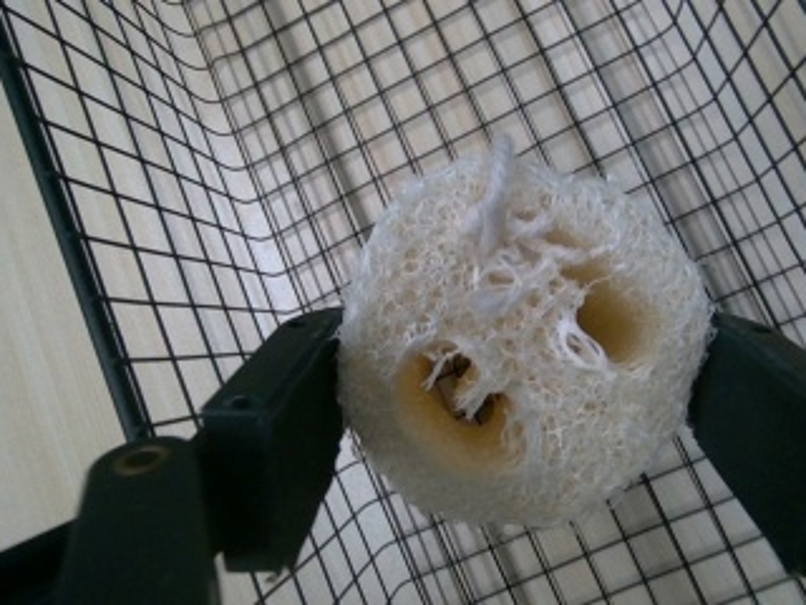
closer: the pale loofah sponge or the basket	the pale loofah sponge
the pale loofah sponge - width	5 centimetres
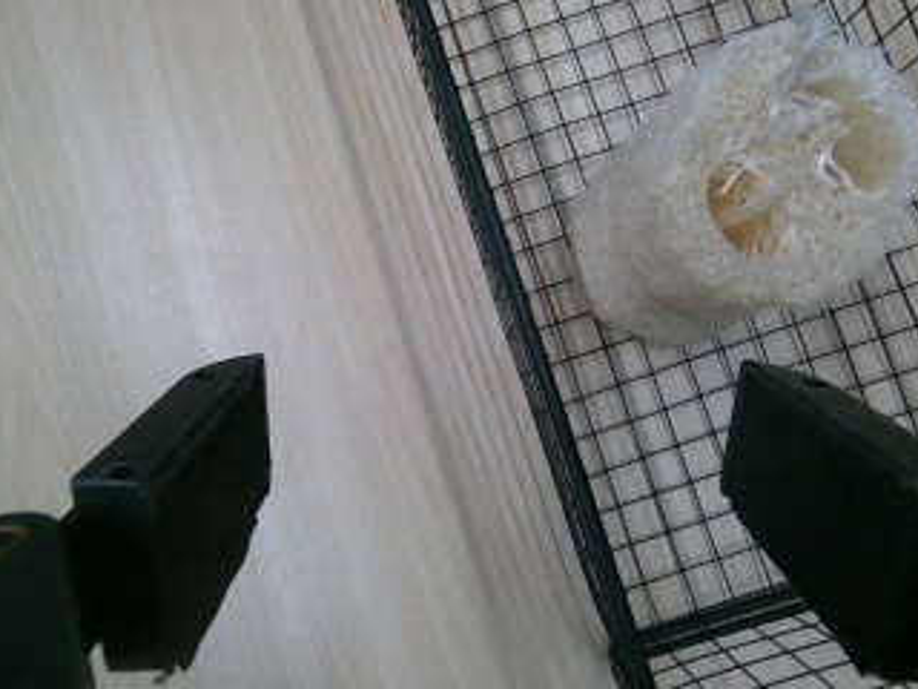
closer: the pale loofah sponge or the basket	the pale loofah sponge
